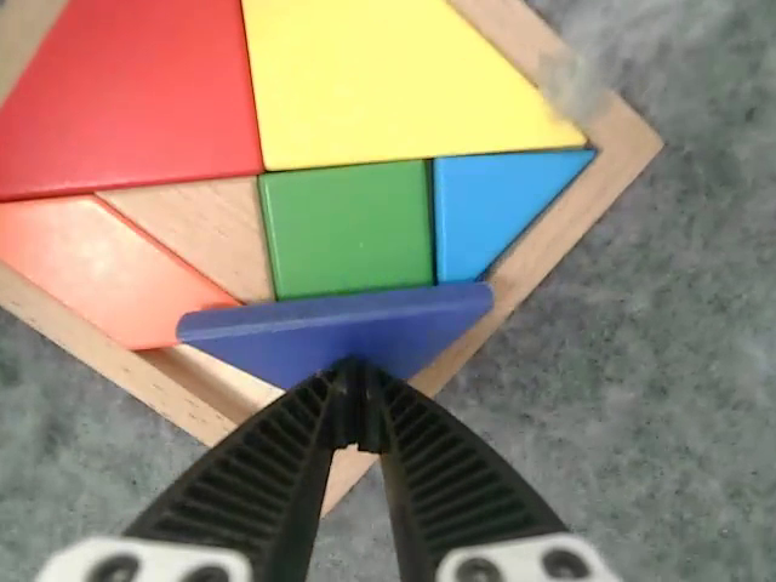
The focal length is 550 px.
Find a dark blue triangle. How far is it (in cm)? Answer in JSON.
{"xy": [281, 342], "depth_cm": 12.0}
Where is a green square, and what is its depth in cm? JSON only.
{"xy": [348, 229], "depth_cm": 12.0}
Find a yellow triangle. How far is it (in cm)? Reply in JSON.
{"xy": [361, 79], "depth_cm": 11.4}
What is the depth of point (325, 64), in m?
0.113
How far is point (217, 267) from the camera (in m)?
0.122
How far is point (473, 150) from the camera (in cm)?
11.8
